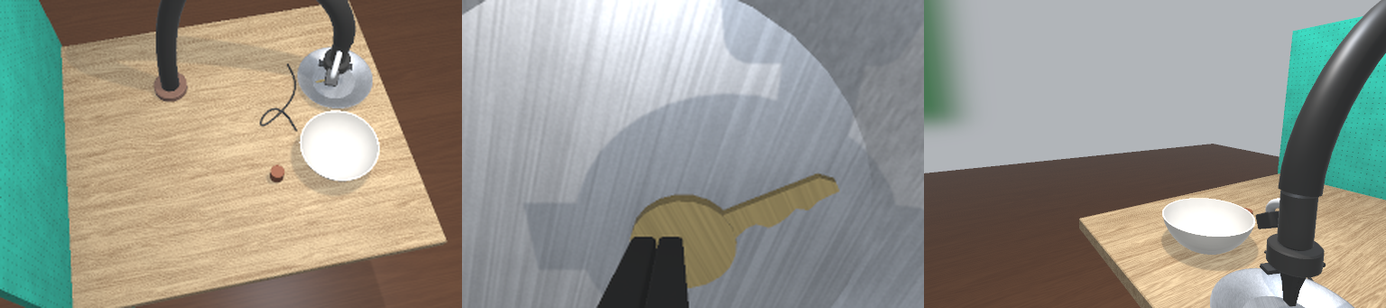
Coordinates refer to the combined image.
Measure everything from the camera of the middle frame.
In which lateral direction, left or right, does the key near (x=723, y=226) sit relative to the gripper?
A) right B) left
A) right
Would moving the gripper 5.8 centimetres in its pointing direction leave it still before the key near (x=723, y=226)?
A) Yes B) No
B) No
